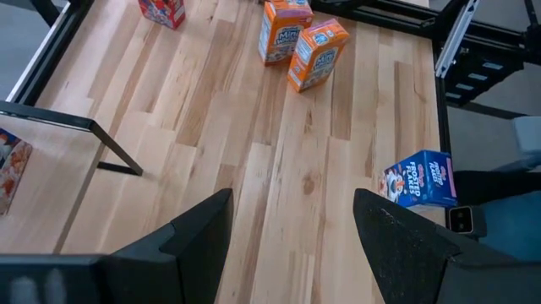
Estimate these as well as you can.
I need the length of the orange box seen at (324, 38).
A: 137 mm B: 97 mm C: 193 mm
Answer: A
Can you tell how far the orange box seen at (324, 38) is from the camera?
A: 427 mm B: 842 mm C: 600 mm
Answer: A
